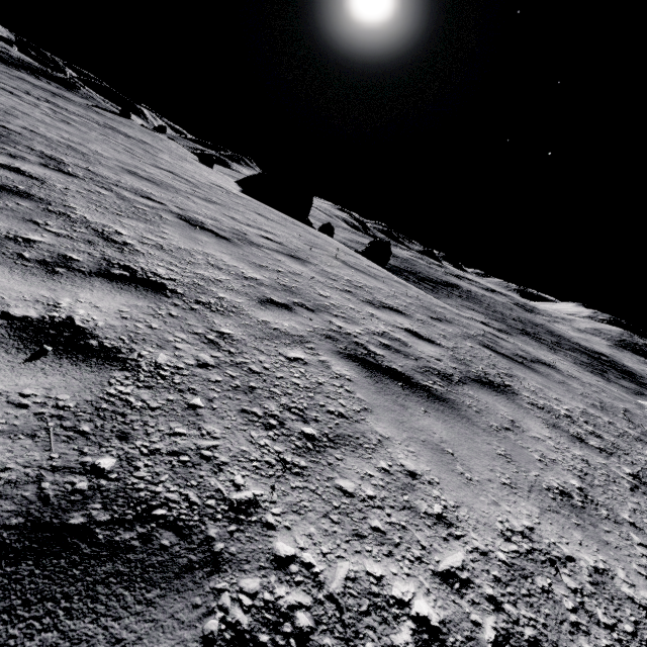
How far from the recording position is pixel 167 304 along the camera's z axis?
250 centimetres

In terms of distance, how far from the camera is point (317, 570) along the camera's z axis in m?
1.15

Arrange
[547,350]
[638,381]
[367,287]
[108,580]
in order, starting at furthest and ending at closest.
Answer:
[638,381] > [547,350] > [367,287] > [108,580]

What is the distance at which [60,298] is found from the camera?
6.62ft

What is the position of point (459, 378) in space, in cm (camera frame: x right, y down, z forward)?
(156, 63, 370)

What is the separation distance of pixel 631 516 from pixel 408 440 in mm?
1864

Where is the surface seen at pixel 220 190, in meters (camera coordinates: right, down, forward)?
(-4.14, -5.37, 13.06)

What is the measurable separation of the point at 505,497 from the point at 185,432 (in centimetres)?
191

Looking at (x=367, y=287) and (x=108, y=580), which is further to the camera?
(x=367, y=287)

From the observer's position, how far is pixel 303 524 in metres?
1.29

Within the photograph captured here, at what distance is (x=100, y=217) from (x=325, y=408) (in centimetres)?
359

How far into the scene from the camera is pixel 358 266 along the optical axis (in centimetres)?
910

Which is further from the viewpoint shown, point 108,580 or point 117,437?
point 117,437

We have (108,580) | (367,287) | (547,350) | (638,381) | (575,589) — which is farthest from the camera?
(638,381)

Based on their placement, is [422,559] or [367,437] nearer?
[422,559]

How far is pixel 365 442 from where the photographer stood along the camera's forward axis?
76.0 inches

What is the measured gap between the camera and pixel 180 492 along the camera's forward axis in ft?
3.97

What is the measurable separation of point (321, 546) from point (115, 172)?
8.47 m

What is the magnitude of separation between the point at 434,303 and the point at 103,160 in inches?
354

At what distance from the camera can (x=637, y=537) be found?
2.17m

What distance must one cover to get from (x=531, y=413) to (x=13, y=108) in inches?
609

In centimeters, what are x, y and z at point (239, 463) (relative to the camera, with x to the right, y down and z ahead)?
(-37, 62, 143)

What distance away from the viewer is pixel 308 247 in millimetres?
8594
